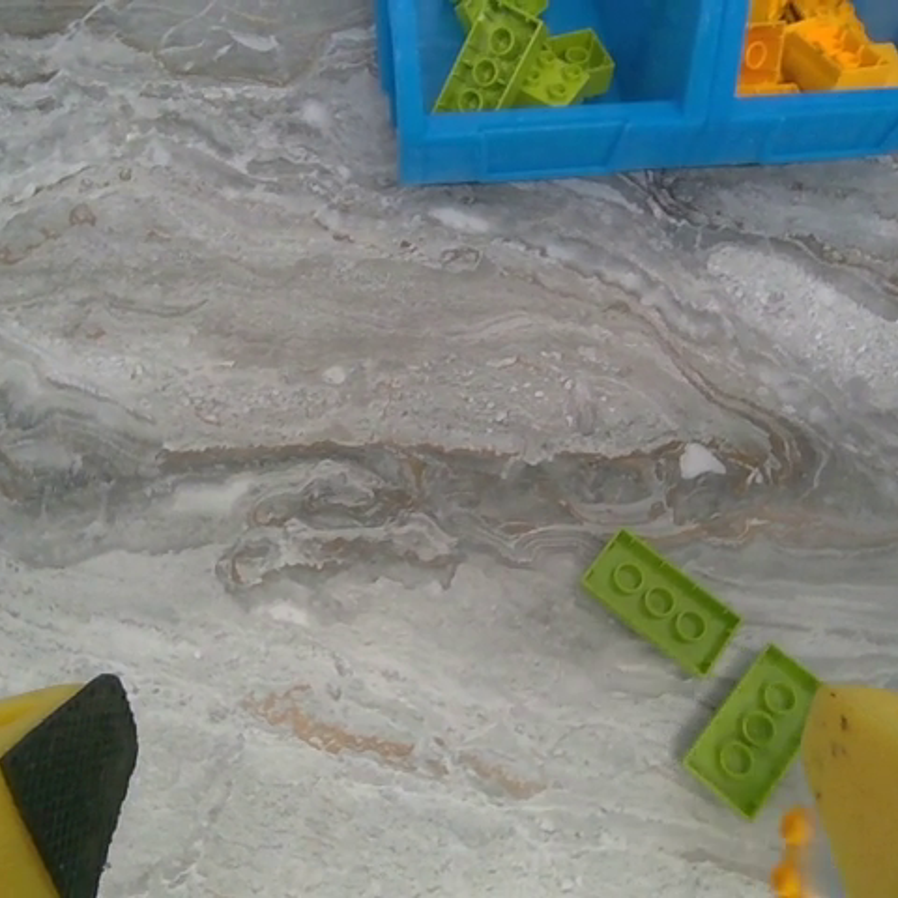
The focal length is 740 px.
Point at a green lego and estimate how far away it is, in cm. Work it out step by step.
Location: (659, 603)
Edges: (599, 557), (721, 649)
Size in pixels = sqrt((721 - 599)^2 + (649 - 557)^2) = 153 px
Physical size: about 6.3 cm
Depth = focal length * physical size / size in pixels = 740 * 6.3 / 153 = 30.5 cm
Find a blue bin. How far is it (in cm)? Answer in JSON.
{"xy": [672, 111], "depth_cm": 36.0}
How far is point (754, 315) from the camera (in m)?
0.383
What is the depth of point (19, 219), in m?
0.386
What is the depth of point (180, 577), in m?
0.317
